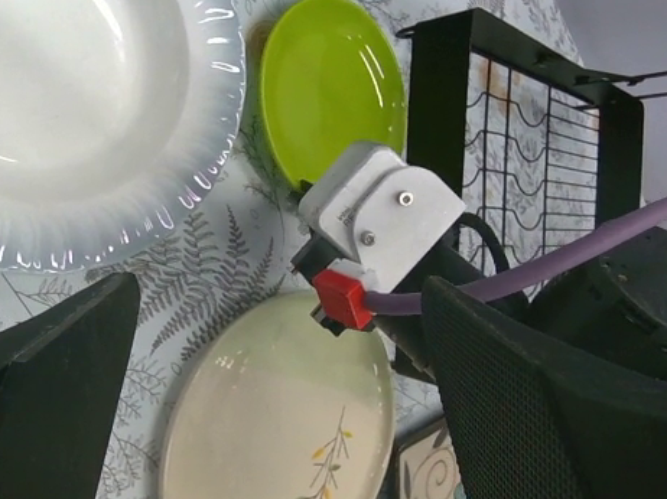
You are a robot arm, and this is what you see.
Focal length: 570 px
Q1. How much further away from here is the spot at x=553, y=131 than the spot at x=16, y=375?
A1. 55.5 cm

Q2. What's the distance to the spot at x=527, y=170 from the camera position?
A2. 59.7 cm

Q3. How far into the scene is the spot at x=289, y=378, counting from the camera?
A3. 39.2 cm

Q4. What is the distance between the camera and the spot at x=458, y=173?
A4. 41.1 cm

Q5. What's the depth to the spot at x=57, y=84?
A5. 26.1 cm

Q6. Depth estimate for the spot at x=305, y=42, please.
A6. 38.3 cm

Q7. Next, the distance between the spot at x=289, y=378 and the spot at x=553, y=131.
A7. 42.6 cm

